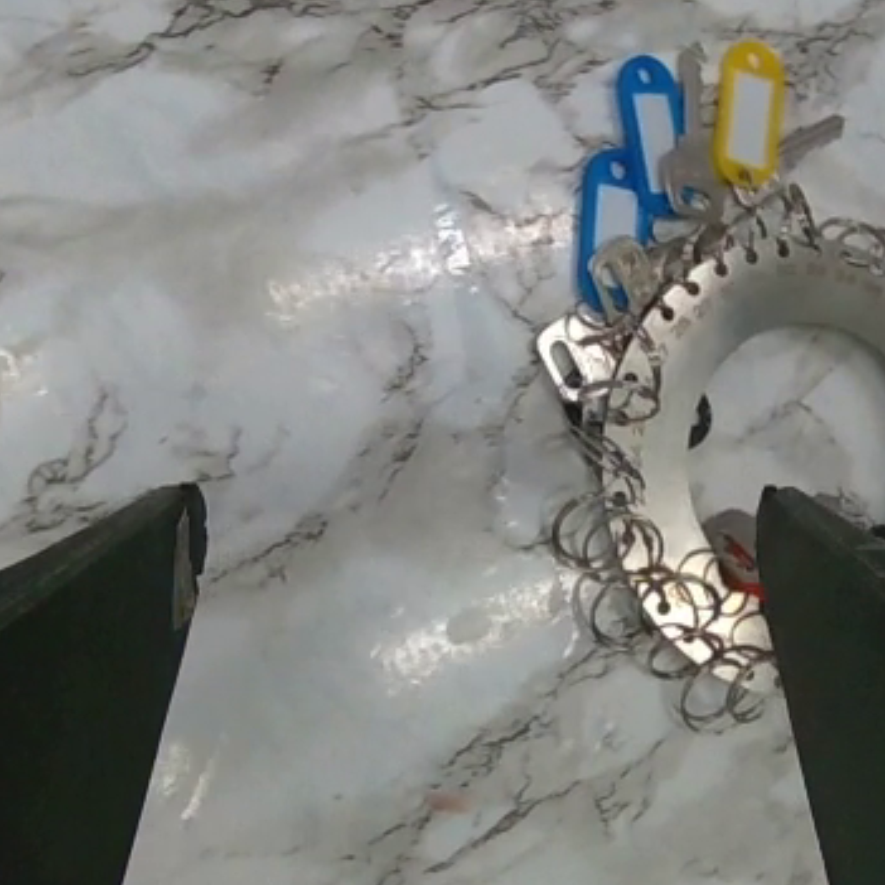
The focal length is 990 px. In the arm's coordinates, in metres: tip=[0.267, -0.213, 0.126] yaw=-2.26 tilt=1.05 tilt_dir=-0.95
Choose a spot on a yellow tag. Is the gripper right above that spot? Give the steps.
Yellow tag: pixel (750, 74)
Going straight down, the gripper lands at: (316, 508)
Error right in the image ≈ 0.133 m
Error up in the image ≈ 0.136 m
Image right, in the arm's axes = (cos(yaw), sin(yaw)) = (cos(-2.26), sin(-2.26)) = (-0.636, -0.772)
Image up, in the arm's axes = (-sin(yaw), cos(yaw)) = (0.772, -0.636)
Move = error right × image right + error up × image up = 0.133 × (-0.636, -0.772) + 0.136 × (0.772, -0.636) = (0.020, -0.189) m
Target = tip + move = (0.267, -0.213) + (0.020, -0.189) = (0.287, -0.402) m
Distance to move = √(0.020² + (-0.189)²) = 0.190 m
Lined up (within 0.02 m)? 0.190 ≥ 0.02, so no
